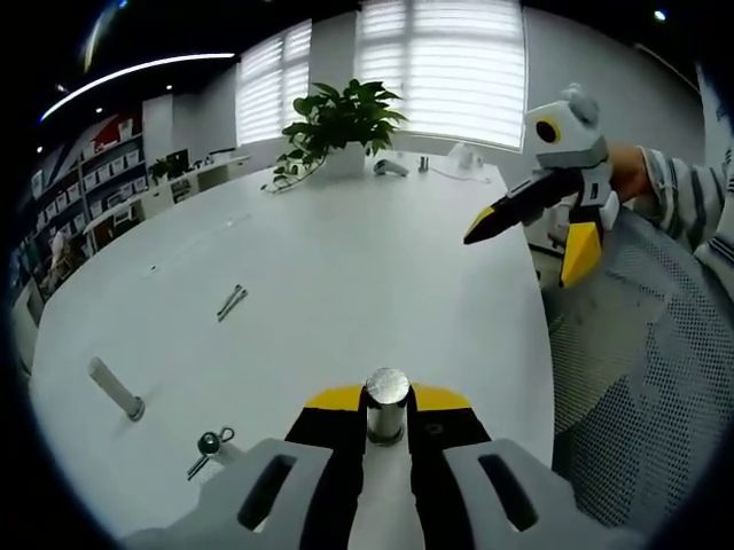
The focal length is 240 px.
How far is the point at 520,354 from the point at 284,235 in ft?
1.245

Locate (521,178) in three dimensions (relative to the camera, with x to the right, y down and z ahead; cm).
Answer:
(128.2, -94.7, 185.7)

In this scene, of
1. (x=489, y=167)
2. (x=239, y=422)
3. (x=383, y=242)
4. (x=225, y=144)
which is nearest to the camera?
(x=239, y=422)

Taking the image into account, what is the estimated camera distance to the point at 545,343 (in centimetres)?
20.1

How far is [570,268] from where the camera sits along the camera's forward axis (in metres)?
0.116

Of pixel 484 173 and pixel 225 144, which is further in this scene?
pixel 225 144

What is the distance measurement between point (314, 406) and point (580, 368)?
241mm

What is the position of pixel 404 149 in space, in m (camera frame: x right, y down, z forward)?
(0.207, -1.292, 2.158)

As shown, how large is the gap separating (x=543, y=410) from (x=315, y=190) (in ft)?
2.255

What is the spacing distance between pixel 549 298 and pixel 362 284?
238 mm

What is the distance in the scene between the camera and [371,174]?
0.826 m

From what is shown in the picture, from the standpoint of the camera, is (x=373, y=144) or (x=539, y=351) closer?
(x=539, y=351)

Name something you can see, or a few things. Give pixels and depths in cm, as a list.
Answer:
- short metal pin (388,401): 9.8 cm

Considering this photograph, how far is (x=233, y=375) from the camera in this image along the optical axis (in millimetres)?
164

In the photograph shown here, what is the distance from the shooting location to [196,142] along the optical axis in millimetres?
3356

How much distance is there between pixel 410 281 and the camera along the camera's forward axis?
0.928 ft

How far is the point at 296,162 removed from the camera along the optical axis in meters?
0.691

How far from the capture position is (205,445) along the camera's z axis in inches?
2.59
